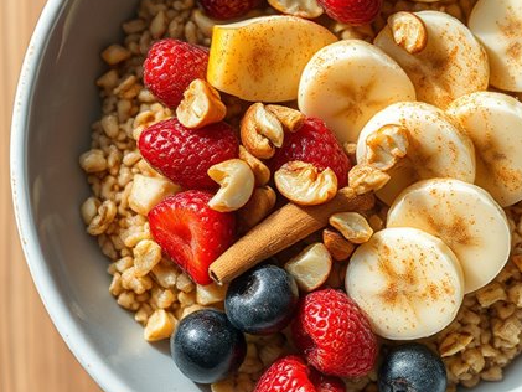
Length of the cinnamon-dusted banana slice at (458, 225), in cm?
3.1 centimetres

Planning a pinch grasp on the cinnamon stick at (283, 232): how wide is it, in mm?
9 millimetres

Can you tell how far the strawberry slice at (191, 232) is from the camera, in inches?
15.3 inches

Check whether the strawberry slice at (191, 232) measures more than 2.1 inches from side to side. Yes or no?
no

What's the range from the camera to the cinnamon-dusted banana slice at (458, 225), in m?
0.391 metres

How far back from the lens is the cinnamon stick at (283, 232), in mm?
387 millimetres

